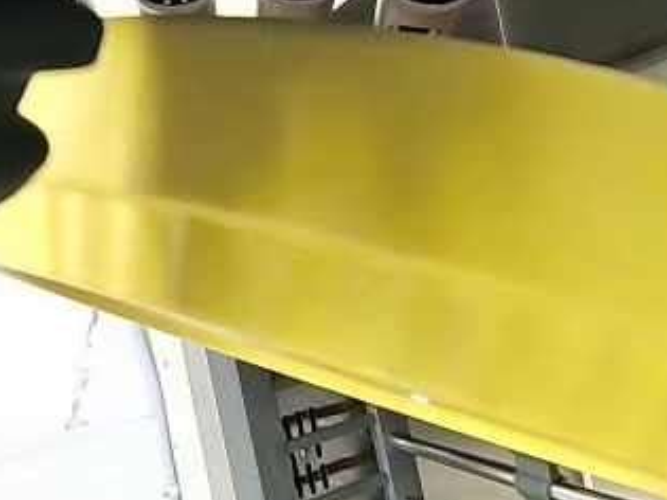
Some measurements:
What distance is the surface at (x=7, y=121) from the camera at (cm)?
5.8

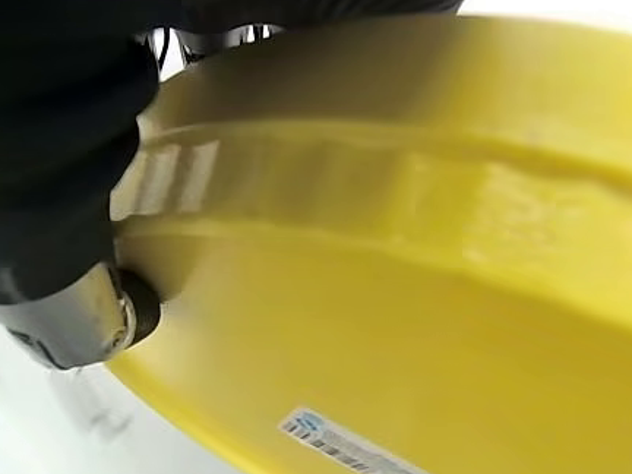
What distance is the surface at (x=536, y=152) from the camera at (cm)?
7.1

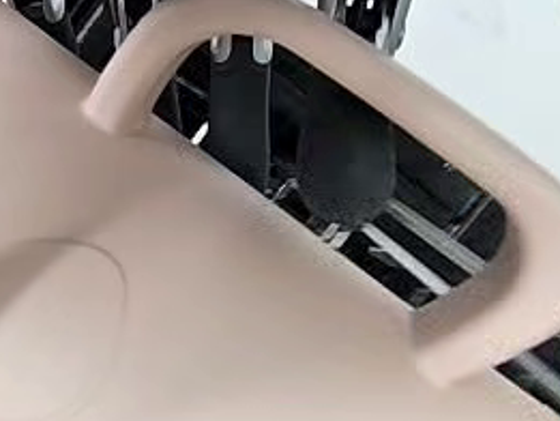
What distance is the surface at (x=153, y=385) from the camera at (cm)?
10.4

